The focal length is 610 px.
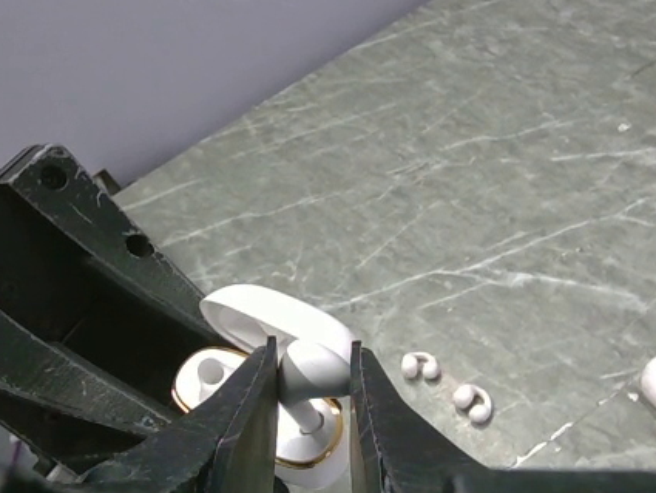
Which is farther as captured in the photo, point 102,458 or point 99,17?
point 99,17

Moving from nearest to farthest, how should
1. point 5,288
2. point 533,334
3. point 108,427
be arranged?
point 108,427 < point 5,288 < point 533,334

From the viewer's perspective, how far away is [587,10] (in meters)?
0.65

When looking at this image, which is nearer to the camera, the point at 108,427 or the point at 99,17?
the point at 108,427

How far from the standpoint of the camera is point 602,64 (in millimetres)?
594

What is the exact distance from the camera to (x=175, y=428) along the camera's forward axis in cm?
9.3

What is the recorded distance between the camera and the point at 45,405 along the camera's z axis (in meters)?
0.17

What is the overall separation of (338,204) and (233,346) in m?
0.41

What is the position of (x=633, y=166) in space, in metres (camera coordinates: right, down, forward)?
(0.254, -0.066, 0.504)

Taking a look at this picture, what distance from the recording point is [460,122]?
60.3cm

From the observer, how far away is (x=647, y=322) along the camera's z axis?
0.41 m

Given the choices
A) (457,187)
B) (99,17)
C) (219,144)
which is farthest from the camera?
(219,144)

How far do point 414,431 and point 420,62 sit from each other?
645mm

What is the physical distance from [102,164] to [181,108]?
114 millimetres

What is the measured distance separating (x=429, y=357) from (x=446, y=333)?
27mm

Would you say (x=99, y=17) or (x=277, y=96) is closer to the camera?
(x=99, y=17)

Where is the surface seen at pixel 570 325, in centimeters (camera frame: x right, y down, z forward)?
(17.5, 5.7, 43.1)

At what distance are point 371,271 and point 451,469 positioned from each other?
445 mm

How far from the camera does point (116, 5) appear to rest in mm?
636

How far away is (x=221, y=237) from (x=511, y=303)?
291 millimetres

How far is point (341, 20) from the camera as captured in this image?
30.05 inches

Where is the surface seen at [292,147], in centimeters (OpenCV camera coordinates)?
(-3.8, -10.5, 66.1)

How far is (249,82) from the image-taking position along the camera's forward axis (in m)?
0.75
